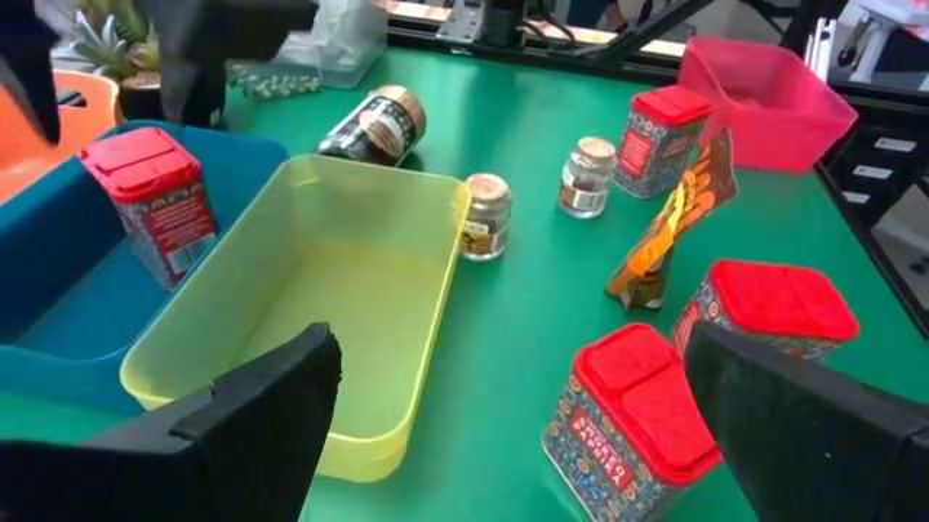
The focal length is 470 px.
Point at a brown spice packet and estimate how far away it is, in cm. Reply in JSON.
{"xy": [704, 189], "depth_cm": 26.1}
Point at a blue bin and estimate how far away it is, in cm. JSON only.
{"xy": [82, 296], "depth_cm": 29.9}
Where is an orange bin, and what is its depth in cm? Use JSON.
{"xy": [31, 157], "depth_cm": 37.4}
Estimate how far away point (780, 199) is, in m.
0.453
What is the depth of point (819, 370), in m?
0.078
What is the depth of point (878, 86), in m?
0.623
